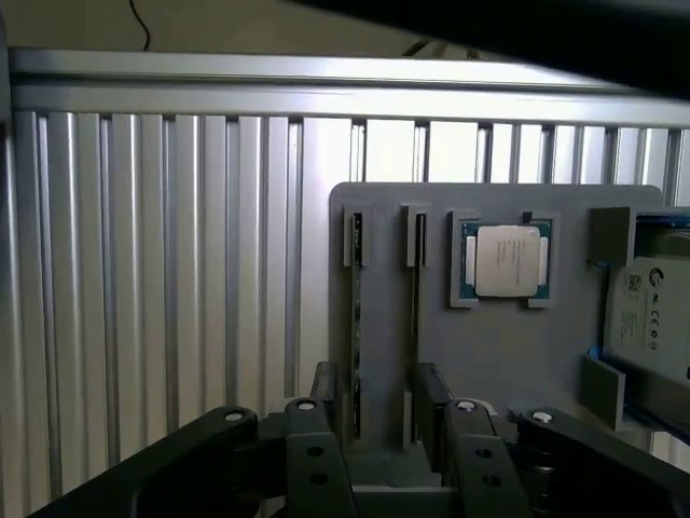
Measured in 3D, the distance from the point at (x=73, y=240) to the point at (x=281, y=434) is 241mm.
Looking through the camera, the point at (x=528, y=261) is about 252mm away.
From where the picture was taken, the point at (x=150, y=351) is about 277mm away.
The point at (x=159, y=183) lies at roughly 269mm from the camera.
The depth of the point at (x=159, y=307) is 275mm.
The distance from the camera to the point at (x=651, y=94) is 266mm.
